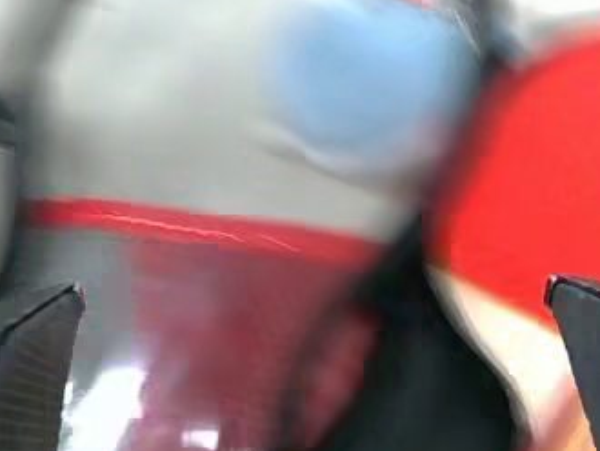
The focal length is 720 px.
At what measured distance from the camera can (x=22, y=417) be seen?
77 millimetres

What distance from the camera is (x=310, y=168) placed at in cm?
28.0

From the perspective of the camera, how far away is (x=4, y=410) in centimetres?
7.1

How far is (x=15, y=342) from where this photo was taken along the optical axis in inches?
2.97
